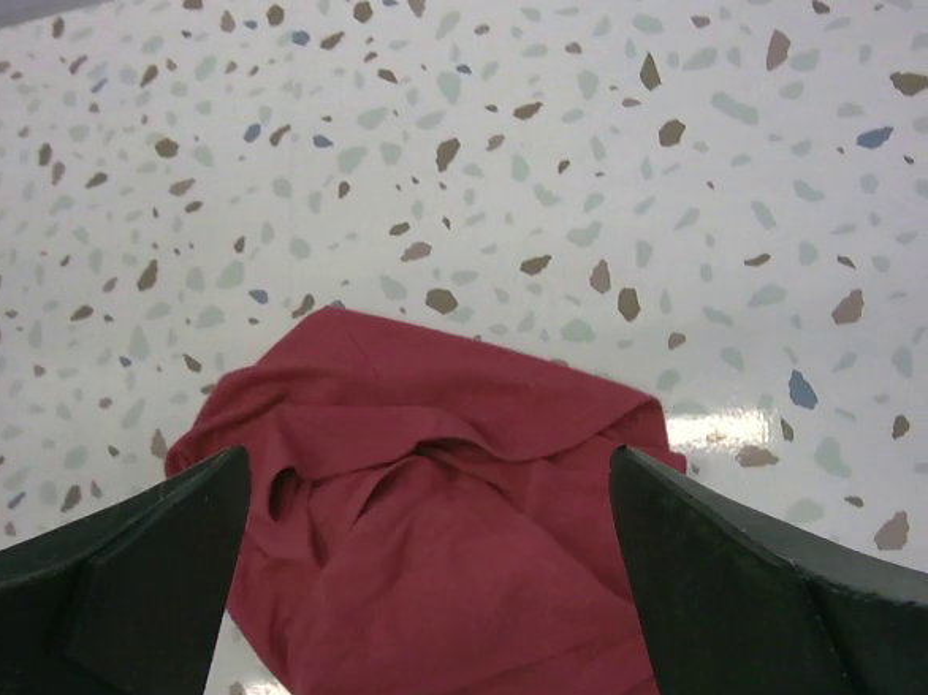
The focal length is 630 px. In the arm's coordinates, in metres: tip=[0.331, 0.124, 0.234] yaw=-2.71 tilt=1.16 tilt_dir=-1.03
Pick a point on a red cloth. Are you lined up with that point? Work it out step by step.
Red cloth: pixel (429, 586)
Going straight down, the gripper lands at: (520, 516)
Offset right in the picture ≈ -0.050 m
Offset up in the picture ≈ -0.035 m
Picture right, in the arm's axes = (cos(yaw), sin(yaw)) = (cos(-2.71), sin(-2.71)) = (-0.908, -0.418)
Picture up, in the arm's axes = (-sin(yaw), cos(yaw)) = (0.418, -0.908)
Move = offset right × picture right + offset up × picture up = -0.050 × (-0.908, -0.418) + (-0.035) × (0.418, -0.908) = (0.031, 0.053) m
New position = tip + move = (0.331, 0.124) + (0.031, 0.053) = (0.362, 0.177) m
Distance to move = √(0.031² + 0.053²) = 0.061 m
Lined up (within 0.02 m)? 0.061 ≥ 0.02, so no
